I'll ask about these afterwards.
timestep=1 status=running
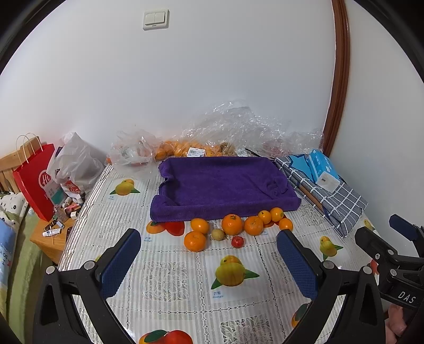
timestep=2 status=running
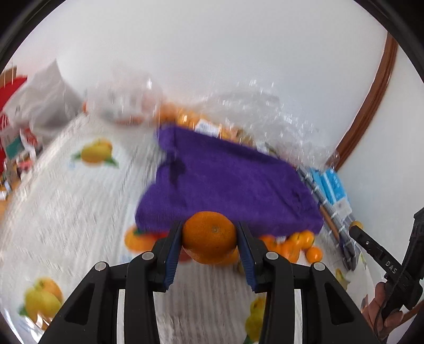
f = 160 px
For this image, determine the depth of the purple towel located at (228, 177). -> 30.8 cm
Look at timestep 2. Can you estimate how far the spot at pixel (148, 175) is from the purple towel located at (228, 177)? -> 14.7 cm
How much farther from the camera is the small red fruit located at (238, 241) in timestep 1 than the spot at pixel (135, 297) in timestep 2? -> 24.4 cm
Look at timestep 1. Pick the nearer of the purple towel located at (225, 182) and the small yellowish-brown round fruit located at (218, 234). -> the small yellowish-brown round fruit
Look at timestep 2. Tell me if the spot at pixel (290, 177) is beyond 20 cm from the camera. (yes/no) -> yes
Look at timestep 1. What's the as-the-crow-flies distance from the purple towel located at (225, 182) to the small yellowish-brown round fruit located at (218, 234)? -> 18.3 cm
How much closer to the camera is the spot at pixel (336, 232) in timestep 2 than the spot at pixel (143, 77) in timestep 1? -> 15.1 cm
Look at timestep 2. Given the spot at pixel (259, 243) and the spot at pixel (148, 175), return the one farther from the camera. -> the spot at pixel (148, 175)
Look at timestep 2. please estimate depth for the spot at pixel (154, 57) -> 32.0 cm
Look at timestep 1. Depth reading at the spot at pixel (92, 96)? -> 44.7 cm
